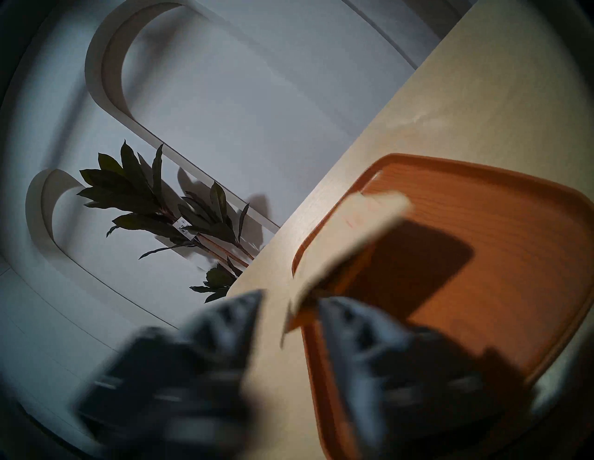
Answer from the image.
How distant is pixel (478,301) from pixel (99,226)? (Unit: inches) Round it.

~84 inches

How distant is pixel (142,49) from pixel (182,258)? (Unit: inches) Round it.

~58 inches

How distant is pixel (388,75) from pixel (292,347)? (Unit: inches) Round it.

~60 inches

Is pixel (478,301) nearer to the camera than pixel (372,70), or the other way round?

pixel (478,301)

